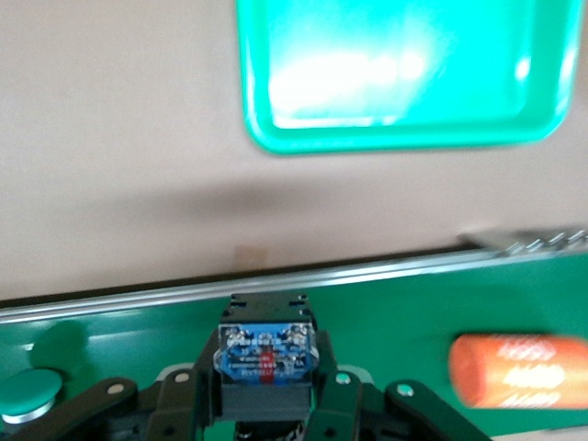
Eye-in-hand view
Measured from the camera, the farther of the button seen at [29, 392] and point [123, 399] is the button seen at [29, 392].
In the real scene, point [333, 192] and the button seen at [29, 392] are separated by 269 millimetres, point to point.
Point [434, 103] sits 293 millimetres from the camera.
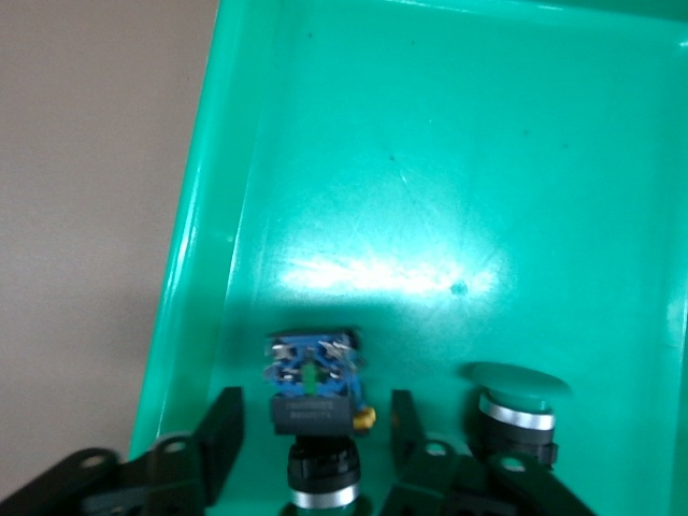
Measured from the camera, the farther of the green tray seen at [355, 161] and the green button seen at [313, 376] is the green tray.
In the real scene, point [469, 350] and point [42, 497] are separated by 159 millimetres, point to point.
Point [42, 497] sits 94 millimetres from the camera.
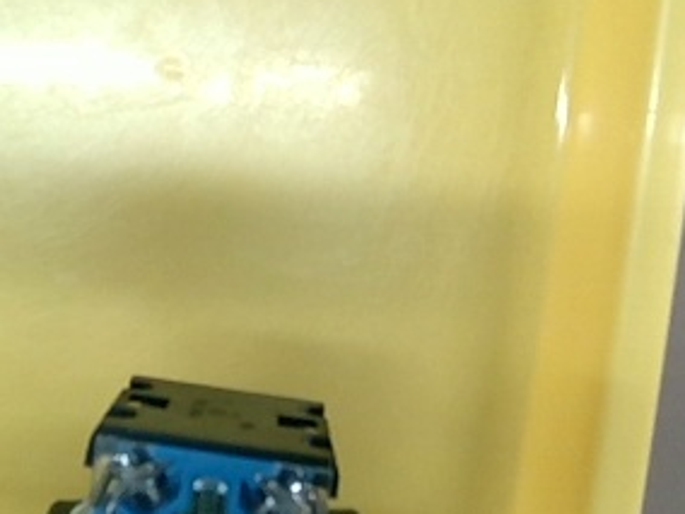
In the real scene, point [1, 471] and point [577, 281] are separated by 165 millimetres, point to point.
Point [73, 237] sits 245 millimetres from the camera.
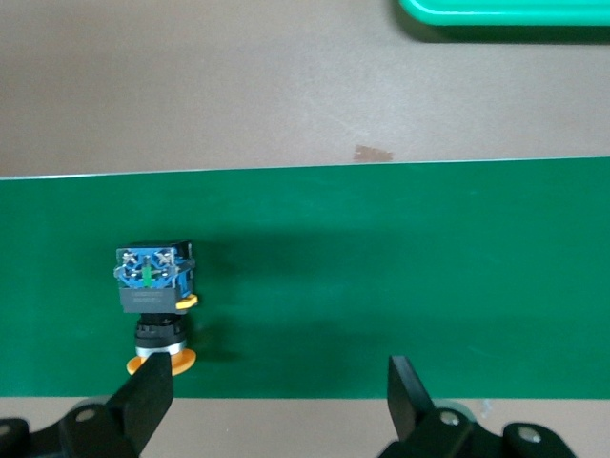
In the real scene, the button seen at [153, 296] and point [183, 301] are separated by 17 millimetres, point to point.
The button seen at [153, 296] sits 210 millimetres from the camera.
